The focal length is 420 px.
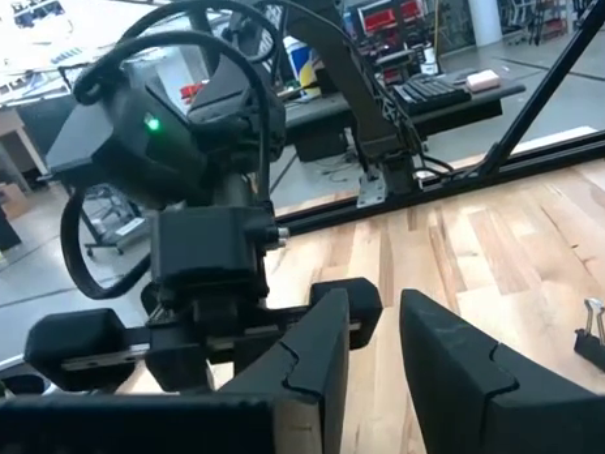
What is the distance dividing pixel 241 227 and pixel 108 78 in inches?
4.92

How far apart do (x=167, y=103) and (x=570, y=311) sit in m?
0.37

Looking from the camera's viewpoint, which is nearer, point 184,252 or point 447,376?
point 447,376

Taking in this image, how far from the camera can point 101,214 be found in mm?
3849

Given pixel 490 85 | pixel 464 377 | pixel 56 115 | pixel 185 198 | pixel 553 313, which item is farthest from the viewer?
pixel 56 115

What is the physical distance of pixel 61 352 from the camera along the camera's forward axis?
22.2 centimetres

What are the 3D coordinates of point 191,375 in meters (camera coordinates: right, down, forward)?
(-0.058, 0.078, 0.226)

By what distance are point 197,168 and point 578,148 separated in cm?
62.0

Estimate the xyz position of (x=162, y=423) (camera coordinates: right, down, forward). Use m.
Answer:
(-0.012, 0.016, 0.036)

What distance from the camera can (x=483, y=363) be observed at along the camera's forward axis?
6.4 centimetres

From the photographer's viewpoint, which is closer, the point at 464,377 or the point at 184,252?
the point at 464,377

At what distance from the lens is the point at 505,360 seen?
0.212 feet

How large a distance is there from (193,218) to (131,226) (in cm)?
389.2

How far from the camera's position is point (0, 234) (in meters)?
4.53

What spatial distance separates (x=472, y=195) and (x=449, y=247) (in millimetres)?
164

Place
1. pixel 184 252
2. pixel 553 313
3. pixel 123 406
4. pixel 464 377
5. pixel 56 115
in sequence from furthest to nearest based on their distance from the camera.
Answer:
1. pixel 56 115
2. pixel 553 313
3. pixel 184 252
4. pixel 464 377
5. pixel 123 406

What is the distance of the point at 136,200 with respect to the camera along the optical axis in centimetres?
25.7

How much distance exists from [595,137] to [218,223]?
2.222ft

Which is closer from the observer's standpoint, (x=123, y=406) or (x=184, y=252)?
(x=123, y=406)

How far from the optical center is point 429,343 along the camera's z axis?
7.7cm

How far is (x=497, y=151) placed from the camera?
2.129 ft

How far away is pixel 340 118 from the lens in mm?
1049

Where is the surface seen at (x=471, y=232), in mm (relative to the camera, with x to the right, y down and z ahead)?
(227, 8, 551)
